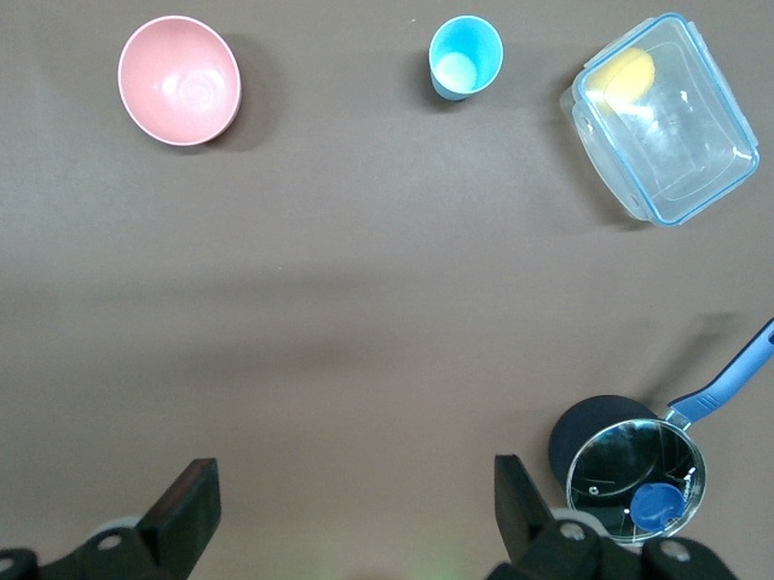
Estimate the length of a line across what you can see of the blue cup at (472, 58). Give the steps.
Real span ≈ 8.2 cm
Edge pixels: (429, 58), (502, 58)
Apparent span = 502 − 429 = 73 px
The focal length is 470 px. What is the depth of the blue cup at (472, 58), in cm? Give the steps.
Distance from the camera = focal length × real span ÷ apparent span = 470 × 8.2 ÷ 73 = 52.8 cm
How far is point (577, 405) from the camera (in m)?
0.639
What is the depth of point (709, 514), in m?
0.671
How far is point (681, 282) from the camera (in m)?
0.609
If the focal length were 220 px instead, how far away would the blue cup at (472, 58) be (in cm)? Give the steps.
Distance from the camera = focal length × real span ÷ apparent span = 220 × 8.2 ÷ 73 = 24.7 cm
